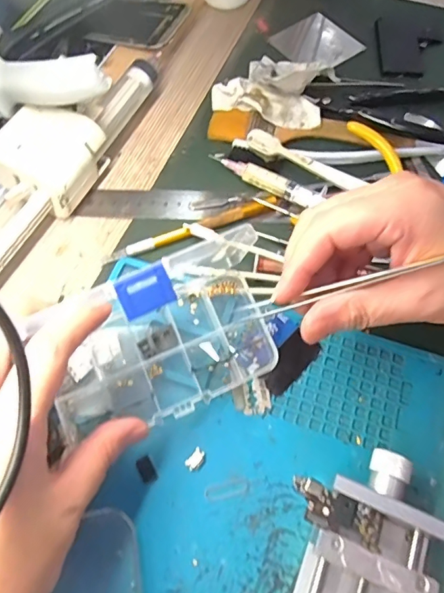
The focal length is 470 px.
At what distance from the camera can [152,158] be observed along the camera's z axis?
0.373m

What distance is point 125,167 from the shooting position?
1.218ft

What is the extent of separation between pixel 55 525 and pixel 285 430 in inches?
5.28

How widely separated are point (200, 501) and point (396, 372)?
5.52 inches

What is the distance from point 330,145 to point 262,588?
0.303 m

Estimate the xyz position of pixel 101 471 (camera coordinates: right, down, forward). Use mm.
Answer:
(-58, 84, 232)

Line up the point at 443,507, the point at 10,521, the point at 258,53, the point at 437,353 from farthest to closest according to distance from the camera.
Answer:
the point at 258,53, the point at 437,353, the point at 443,507, the point at 10,521

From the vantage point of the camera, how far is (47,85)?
0.303 m

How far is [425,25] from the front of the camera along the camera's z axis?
42.1 centimetres

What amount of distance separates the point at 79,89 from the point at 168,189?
9.5 centimetres

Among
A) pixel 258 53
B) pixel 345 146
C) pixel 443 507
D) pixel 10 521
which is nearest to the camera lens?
pixel 10 521

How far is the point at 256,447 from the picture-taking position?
278 mm

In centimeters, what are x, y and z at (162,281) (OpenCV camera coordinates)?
(-2.8, -0.7, 21.9)

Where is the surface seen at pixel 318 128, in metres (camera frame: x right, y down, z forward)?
(0.078, -0.136, 0.367)

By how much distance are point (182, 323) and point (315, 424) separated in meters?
0.103

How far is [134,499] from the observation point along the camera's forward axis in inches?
10.49

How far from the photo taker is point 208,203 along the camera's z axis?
0.348 meters

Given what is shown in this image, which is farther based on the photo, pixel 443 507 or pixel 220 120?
pixel 220 120

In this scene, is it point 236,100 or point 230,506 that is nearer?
point 230,506

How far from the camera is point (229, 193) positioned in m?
0.351

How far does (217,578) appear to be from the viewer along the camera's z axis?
25.3cm

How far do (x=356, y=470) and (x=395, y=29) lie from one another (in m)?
0.391

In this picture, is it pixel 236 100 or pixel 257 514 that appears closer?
pixel 257 514
